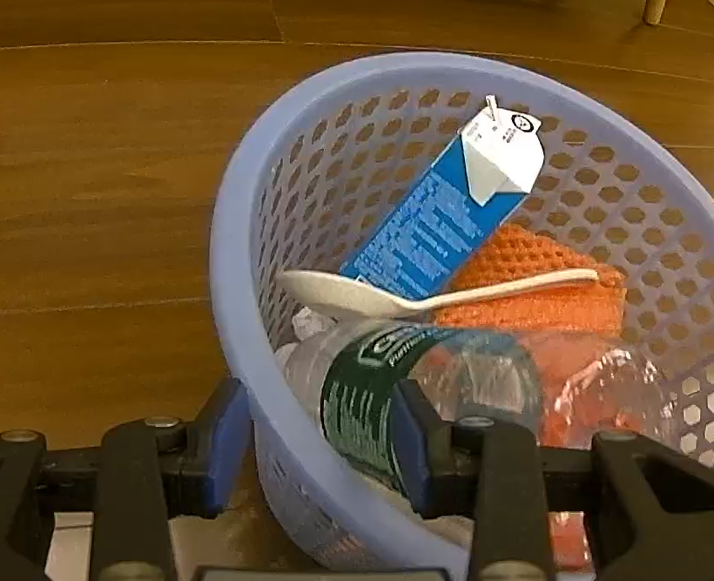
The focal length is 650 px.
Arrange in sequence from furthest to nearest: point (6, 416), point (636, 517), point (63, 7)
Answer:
point (63, 7) > point (6, 416) > point (636, 517)

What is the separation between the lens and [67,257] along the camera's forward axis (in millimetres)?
401

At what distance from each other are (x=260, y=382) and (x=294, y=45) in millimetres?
496

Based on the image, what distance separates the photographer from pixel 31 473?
81 millimetres

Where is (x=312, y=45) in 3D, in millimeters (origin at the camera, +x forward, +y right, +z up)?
(604, -43, 240)

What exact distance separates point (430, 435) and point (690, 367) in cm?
24.4

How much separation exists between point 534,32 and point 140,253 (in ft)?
1.896

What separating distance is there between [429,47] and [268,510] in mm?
511

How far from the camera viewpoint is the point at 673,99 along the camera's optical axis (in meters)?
0.767

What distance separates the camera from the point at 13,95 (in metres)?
0.467

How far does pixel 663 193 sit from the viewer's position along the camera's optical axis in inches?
11.81

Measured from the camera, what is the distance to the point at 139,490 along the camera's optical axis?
0.257 ft

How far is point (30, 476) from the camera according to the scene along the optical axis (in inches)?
3.17

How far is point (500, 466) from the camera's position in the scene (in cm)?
8.8

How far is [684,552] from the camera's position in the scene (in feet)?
0.207

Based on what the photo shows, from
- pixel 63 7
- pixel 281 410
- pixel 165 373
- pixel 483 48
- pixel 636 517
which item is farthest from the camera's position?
pixel 483 48

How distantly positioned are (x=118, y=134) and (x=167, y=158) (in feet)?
0.152

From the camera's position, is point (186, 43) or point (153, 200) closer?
point (153, 200)

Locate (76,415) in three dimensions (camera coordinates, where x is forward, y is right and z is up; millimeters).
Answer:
(344, -160, -75)

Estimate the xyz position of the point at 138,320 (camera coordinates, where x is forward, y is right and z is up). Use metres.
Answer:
(0.391, -0.137, -0.020)

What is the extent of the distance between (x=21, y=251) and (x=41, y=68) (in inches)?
7.92

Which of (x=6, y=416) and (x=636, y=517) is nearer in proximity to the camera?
(x=636, y=517)

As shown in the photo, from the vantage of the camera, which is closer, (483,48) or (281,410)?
(281,410)
